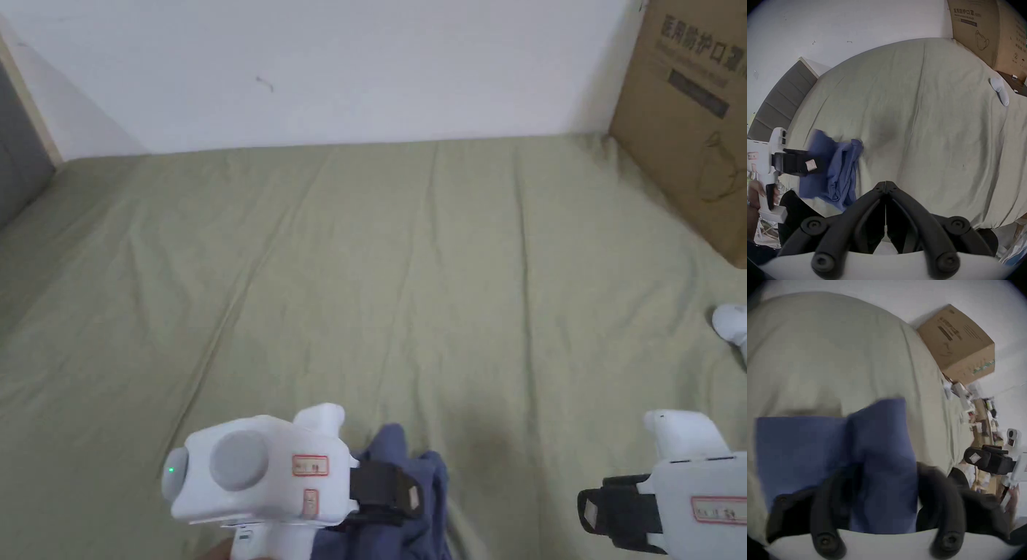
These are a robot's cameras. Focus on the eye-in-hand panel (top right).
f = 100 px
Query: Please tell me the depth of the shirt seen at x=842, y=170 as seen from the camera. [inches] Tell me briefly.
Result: 9.7 inches.
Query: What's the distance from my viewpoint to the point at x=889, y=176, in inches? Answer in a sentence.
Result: The point at x=889, y=176 sits about 8.8 inches away.
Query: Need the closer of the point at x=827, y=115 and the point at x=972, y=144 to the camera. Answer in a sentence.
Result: It looks like the point at x=972, y=144 is nearer.
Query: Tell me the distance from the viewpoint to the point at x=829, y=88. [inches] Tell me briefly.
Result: 22.1 inches.
